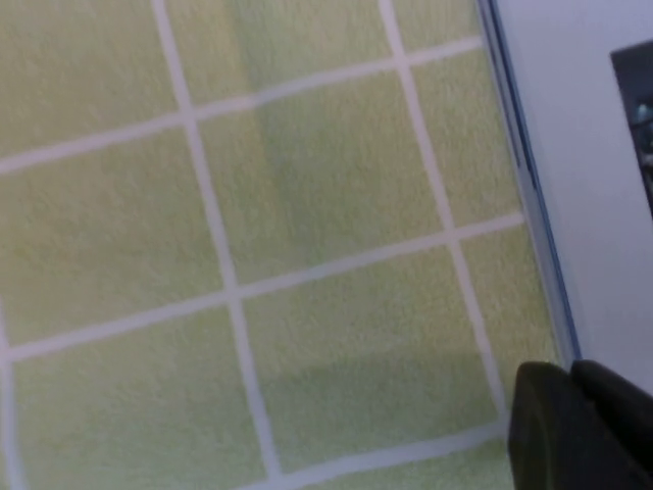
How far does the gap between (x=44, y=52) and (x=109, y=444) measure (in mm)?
106

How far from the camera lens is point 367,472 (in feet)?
0.510

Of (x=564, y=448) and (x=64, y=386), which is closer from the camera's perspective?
(x=564, y=448)

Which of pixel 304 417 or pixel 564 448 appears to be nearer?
pixel 564 448

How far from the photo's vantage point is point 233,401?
0.518ft

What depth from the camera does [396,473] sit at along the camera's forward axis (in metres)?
0.156

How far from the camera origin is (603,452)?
0.080 meters

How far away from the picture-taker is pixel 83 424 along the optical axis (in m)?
0.157

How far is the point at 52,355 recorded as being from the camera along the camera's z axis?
0.159 meters

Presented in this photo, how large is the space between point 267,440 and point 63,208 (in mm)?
81

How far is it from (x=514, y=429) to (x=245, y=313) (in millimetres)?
75

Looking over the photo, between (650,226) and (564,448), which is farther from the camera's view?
(650,226)

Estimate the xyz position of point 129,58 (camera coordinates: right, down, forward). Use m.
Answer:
(-0.053, -0.053, 0.170)

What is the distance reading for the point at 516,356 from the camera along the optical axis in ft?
0.525

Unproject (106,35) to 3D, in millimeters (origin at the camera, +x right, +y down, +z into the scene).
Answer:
(-59, -60, 170)

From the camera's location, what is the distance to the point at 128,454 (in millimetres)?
156

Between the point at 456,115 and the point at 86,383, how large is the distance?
0.120m

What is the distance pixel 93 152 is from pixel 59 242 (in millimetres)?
26

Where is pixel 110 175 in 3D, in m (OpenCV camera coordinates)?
(-0.057, -0.021, 0.166)

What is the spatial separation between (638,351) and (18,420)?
159 mm

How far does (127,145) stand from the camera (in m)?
0.167
